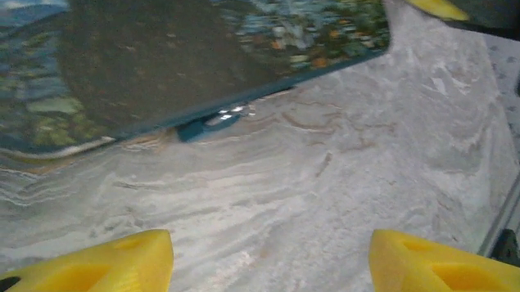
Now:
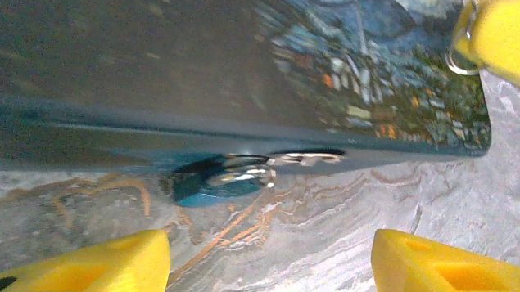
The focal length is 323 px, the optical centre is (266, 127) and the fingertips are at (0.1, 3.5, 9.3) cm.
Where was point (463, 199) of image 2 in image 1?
[376, 156]
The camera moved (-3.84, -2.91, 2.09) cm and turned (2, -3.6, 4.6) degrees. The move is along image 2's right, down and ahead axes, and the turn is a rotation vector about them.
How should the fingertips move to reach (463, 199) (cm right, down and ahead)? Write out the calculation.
In image 1: (376, 156)
Lens distortion: small
With the camera's turn undone = (376, 156) rotated by (-2, 3.6, -4.6) degrees = (402, 158)
Shift in x = 402 - 463 = -61 px
Pixels from centre = 402 - 266 = 136 px
Depth = (focal length × move right - pixels from centre × move ahead) / shift = (323 × (-3.84) - 136 × 2.09) / (-61) = (-1240.32 - 284.24) / (-61) = -1524.56 / (-61) = 25.0 cm
Right of the camera ≈ 15.5 cm
Down from the camera ≈ 5.6 cm
From the fingertips = (right, down, depth) - fingertips = (15.5, 5.6, 25.0) - (0.1, 3.5, 9.3) = (15.4, 2.1, 15.7) cm
Between the fingers? no
